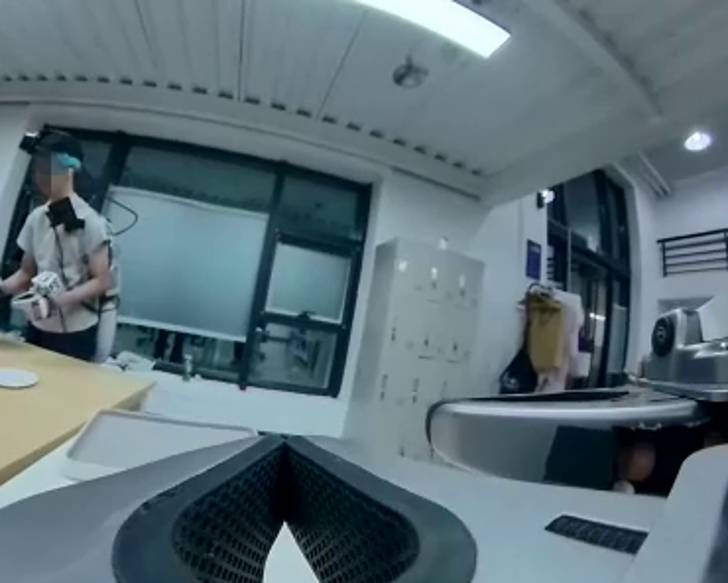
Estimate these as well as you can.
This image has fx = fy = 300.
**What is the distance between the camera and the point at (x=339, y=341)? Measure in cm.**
290.1 centimetres.

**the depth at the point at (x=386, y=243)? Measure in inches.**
98.1 inches.

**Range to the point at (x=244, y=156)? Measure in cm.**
260.3 centimetres.

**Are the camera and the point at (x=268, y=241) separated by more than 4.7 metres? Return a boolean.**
False

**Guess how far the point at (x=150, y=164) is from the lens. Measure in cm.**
225.3 centimetres.

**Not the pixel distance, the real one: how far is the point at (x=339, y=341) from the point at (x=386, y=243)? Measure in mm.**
1063 millimetres.

